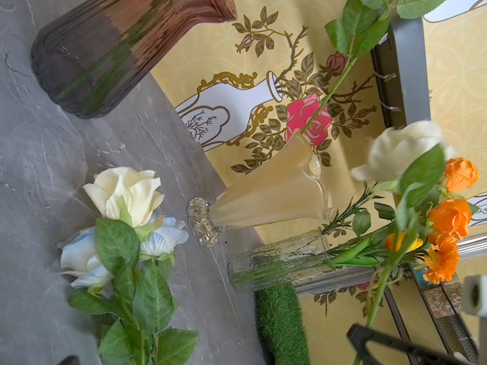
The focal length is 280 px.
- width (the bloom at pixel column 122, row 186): 62 millimetres
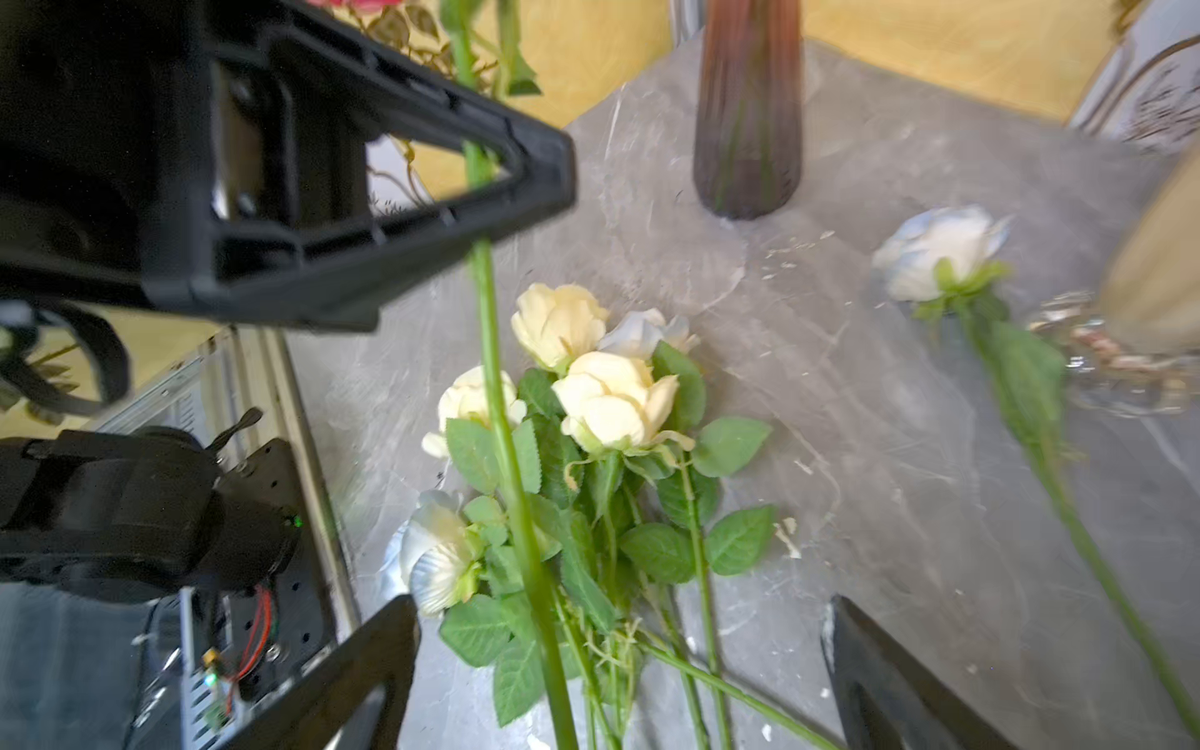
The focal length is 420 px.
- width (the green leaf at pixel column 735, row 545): 42 millimetres
